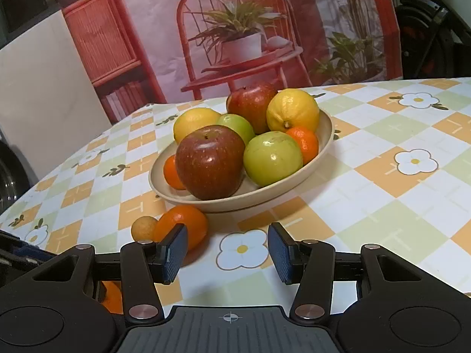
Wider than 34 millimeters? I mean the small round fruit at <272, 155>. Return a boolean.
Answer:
true
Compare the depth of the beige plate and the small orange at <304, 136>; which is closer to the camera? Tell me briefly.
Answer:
The beige plate sits closer.
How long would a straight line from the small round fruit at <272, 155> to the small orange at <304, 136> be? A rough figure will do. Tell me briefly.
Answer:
Around 48 millimeters.
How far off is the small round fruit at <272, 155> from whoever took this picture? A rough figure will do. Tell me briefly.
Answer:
About 206 millimeters from the camera.
